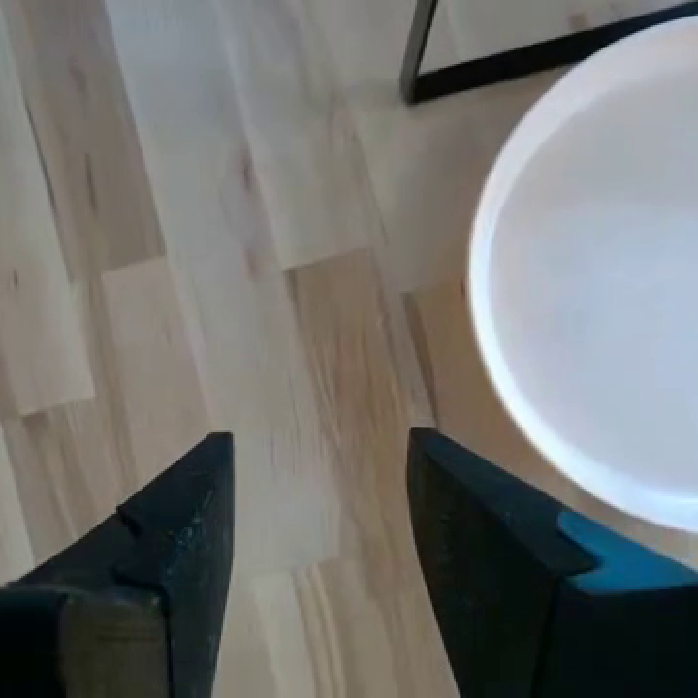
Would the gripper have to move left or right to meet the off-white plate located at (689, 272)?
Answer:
Right!
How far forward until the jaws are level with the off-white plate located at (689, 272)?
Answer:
Looks like 14.3 centimeters.
